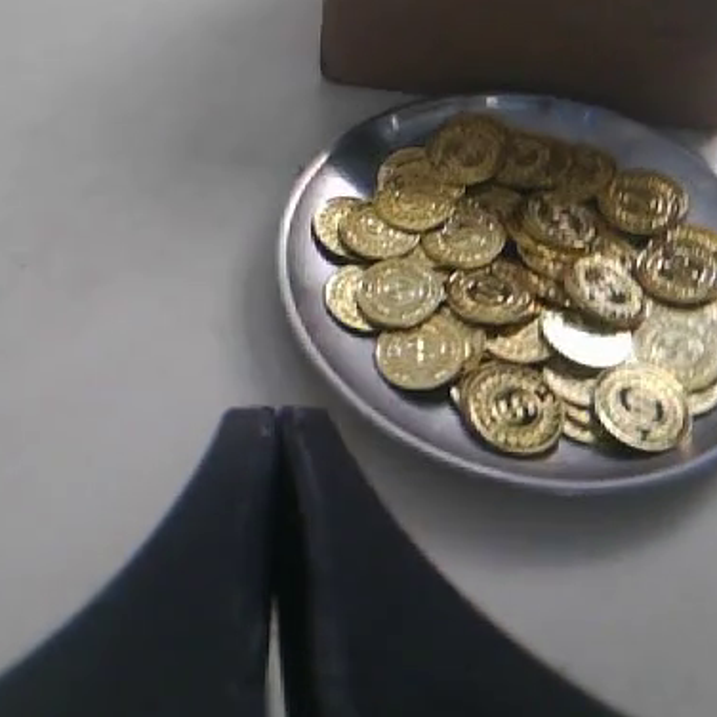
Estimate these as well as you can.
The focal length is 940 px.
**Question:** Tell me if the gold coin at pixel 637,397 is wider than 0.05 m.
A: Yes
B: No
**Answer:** B

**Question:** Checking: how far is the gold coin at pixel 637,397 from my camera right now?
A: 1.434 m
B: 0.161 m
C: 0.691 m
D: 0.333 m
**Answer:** D

